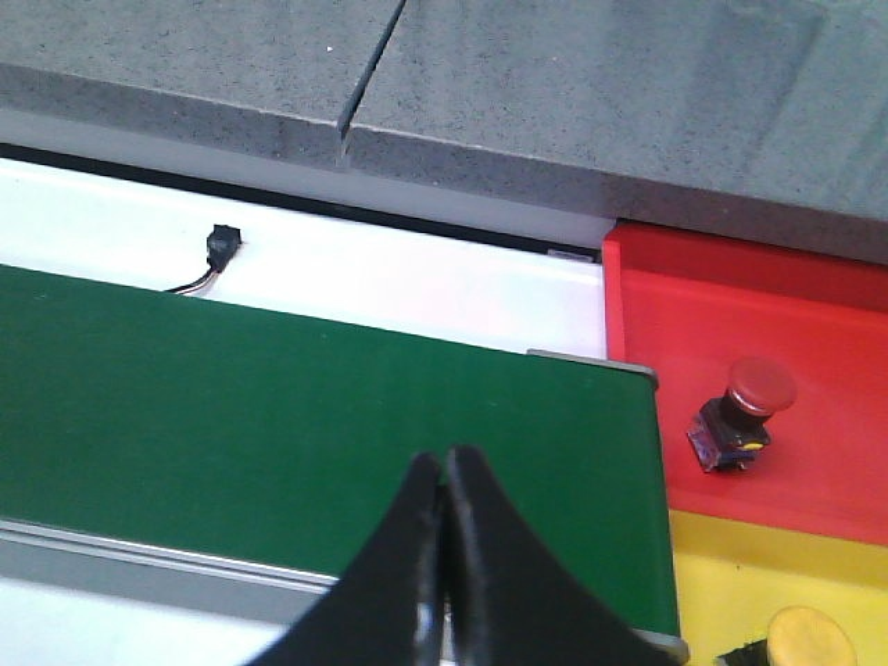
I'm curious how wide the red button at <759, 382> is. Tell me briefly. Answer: About 0.038 m across.
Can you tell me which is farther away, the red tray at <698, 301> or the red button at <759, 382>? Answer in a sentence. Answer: The red tray is more distant.
